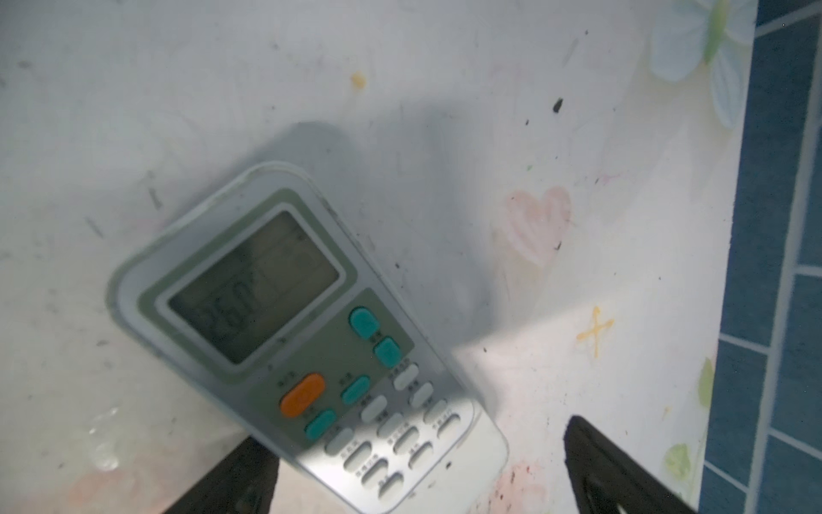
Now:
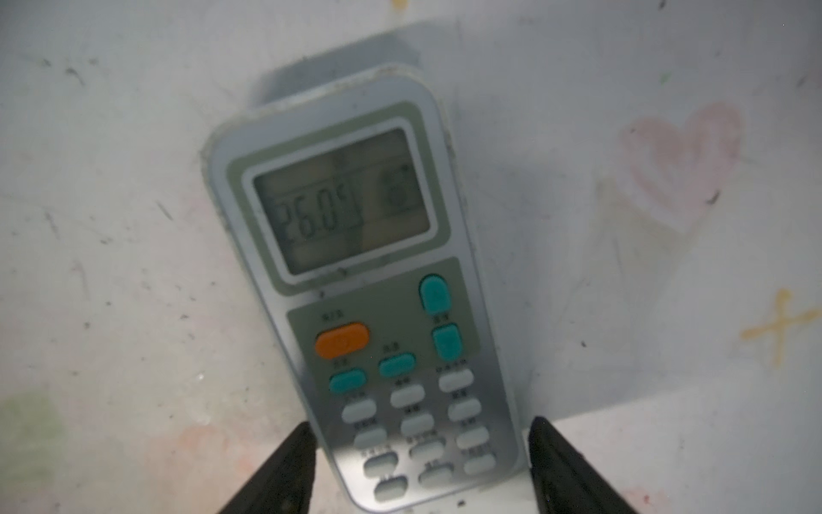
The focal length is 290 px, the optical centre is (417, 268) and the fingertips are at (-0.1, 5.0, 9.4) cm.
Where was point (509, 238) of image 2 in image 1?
[434, 268]
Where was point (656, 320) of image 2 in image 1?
[529, 329]
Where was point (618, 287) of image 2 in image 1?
[506, 306]
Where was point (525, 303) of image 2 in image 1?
[445, 319]
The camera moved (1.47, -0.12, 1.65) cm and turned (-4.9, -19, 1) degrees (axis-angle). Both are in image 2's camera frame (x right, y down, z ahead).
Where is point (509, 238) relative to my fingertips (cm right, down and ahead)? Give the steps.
Same point in image 1: (434, 268)
Lens distortion: small
Corrected for the turn = (434, 268) rotated by (4.9, 19, -1) degrees = (536, 241)
Parallax in x = 536 - 509 = 27 px
Pixels from centre = 536 - 417 = 119 px
Depth = (focal length × move right - pixels from centre × move ahead) / parallax = (290 × 1.47 - 119 × 1.65) / 27 = (426.3 - 196.35) / 27 = 229.95 / 27 = 8.5 cm
Right of the camera = (x - centre x) × depth / focal length = (509 - 417) × 8.5 / 290 = 2.7 cm
Down from the camera = (y - centre y) × depth / focal length = (238 - 268) × 8.5 / 290 = -0.9 cm
From the fingertips = (right, down, depth) - fingertips = (2.7, -0.9, 8.5) - (-0.1, 5.0, 9.4) = (2.8, -5.9, -0.9) cm
If I closed now, would that point be between the fingertips? no
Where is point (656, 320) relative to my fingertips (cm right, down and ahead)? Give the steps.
Same point in image 1: (529, 329)
Lens distortion: small, but non-square pixels can throw off triangulation
Depth ≈ 9.5 cm
Right of the camera ≈ 7.8 cm
Down from the camera ≈ 1.5 cm
From the fingertips = (right, down, depth) - fingertips = (7.8, 1.5, 9.5) - (-0.1, 5.0, 9.4) = (7.9, -3.5, 0.1) cm
If I closed now, would that point be between the fingertips? no
